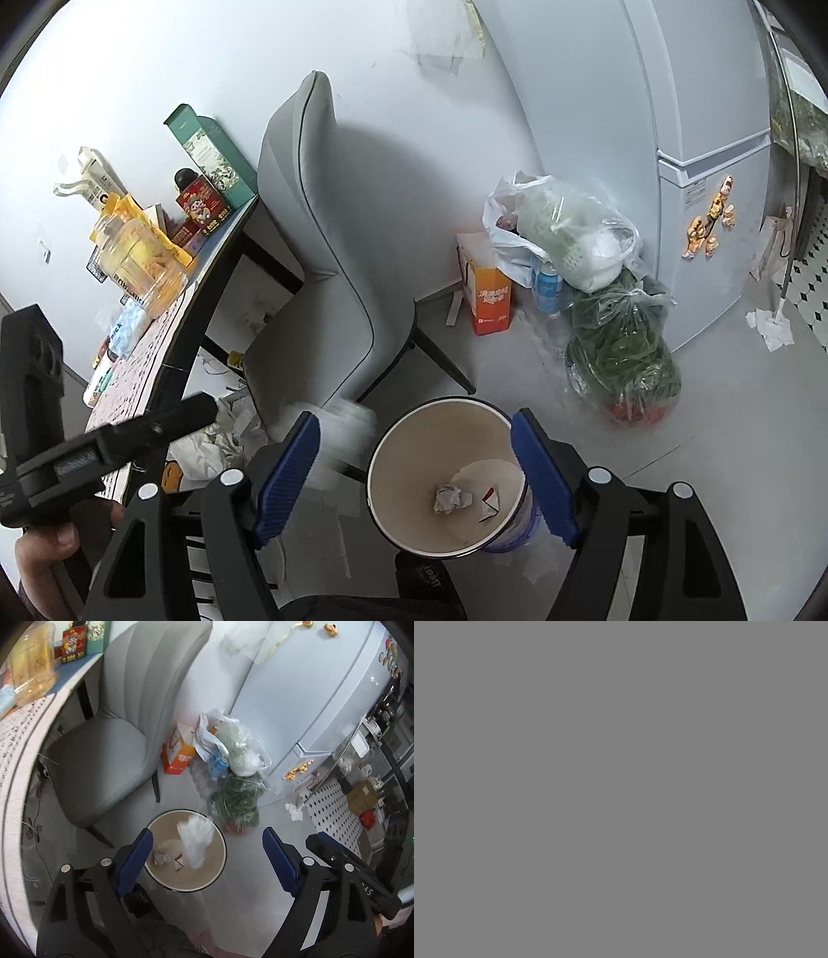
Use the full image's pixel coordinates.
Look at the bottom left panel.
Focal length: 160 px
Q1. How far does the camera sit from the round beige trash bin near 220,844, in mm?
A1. 456

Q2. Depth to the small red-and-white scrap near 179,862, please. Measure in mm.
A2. 561

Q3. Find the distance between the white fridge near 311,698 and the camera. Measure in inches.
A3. 17.8

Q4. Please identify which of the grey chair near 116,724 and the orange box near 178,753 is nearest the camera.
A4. grey chair

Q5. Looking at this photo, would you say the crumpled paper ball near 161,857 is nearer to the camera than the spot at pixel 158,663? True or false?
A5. false

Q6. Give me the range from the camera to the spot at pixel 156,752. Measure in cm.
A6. 46.0

